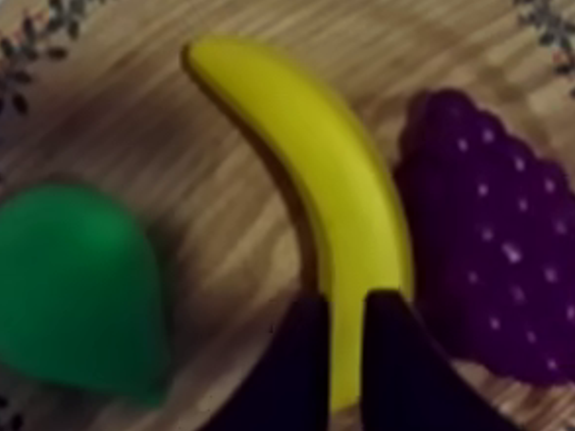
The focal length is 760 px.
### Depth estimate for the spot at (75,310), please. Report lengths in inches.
10.0 in

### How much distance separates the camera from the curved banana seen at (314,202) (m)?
0.284 m

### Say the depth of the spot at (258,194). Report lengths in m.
0.304 m

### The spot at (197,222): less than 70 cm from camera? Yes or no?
yes

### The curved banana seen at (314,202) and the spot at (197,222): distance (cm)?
5.0 cm

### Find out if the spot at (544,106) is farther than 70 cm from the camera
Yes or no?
no

